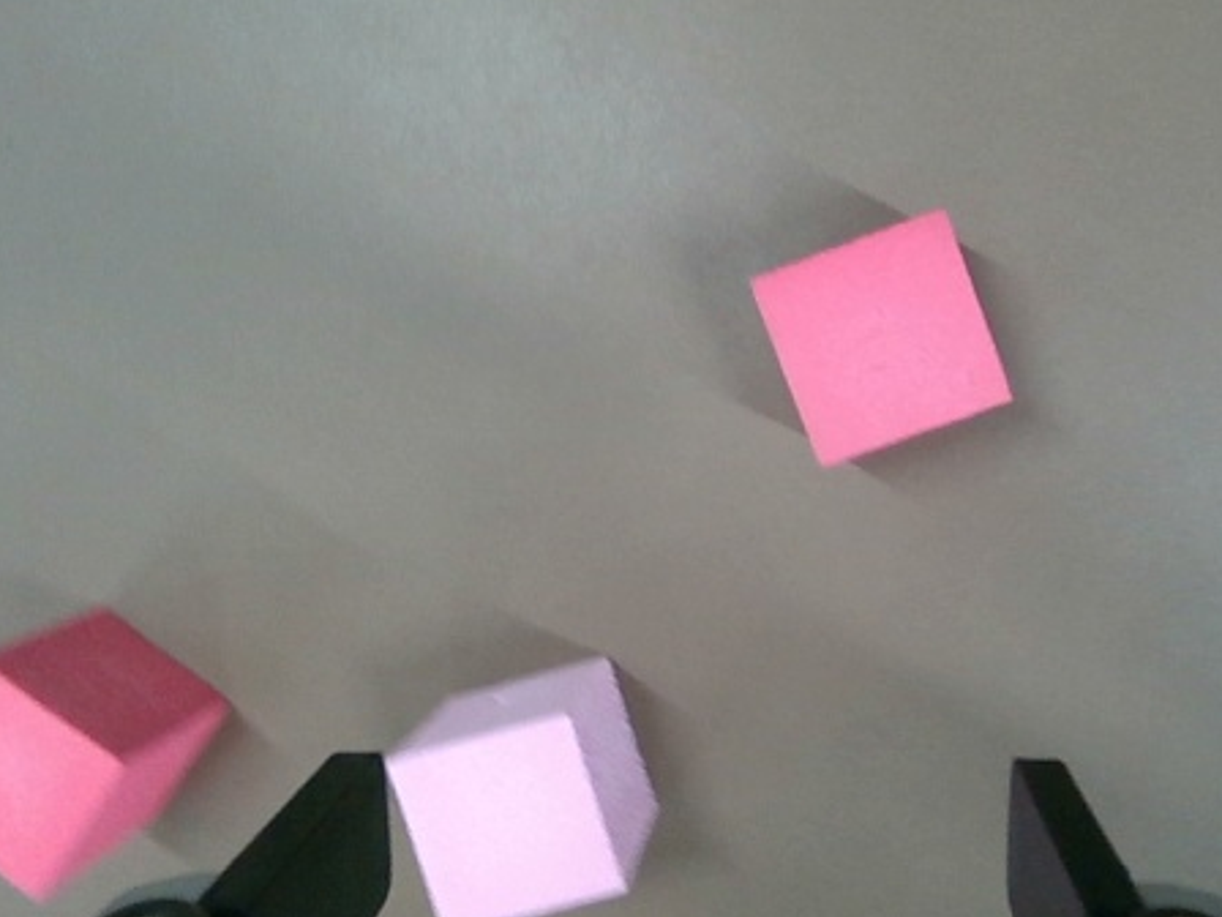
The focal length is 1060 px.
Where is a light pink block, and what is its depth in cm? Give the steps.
Pixel: (533, 801)
Edges: (410, 837), (641, 763)
Size in the image = √((641 − 410)² + (837 − 763)²) = 243 px
Physical size ≈ 8.1 cm
Distance from the camera = focal length × physical size ÷ size in the image = 1060 × 8.1 ÷ 243 = 35.3 cm
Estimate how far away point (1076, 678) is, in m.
0.373
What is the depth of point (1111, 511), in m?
0.366
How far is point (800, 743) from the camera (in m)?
0.383
